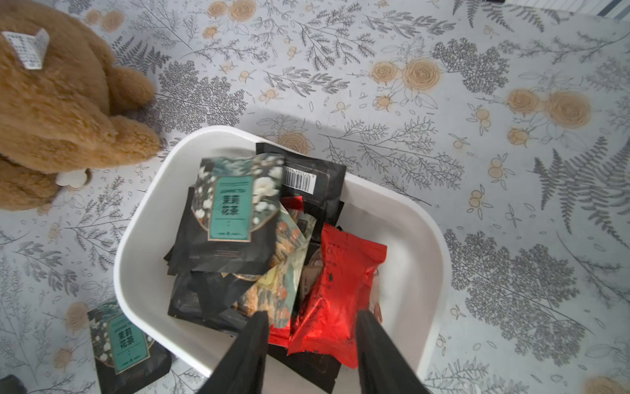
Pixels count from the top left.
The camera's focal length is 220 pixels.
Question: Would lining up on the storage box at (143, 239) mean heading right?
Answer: no

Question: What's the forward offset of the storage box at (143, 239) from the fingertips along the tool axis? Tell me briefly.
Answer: That'd be 9.4 cm.

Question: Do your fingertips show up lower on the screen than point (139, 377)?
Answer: No.

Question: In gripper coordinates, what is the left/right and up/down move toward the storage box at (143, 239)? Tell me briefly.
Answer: Go 15.0 cm left and 3.0 cm down.

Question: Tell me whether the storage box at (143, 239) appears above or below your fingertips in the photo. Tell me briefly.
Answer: In the photo, the storage box at (143, 239) is above the fingertips.

